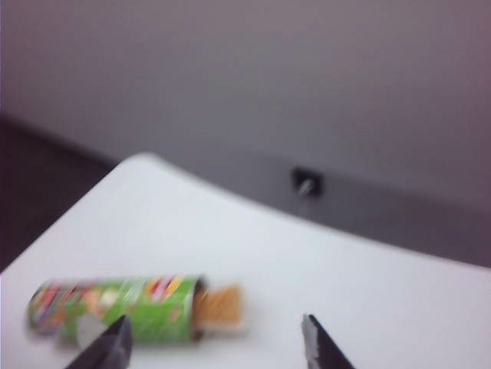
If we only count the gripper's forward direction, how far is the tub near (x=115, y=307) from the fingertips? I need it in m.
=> Approximately 0.198 metres
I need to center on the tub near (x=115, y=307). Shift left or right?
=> Left
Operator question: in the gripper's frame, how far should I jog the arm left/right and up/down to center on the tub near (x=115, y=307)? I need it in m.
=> Left 0.146 metres / down 0.244 metres
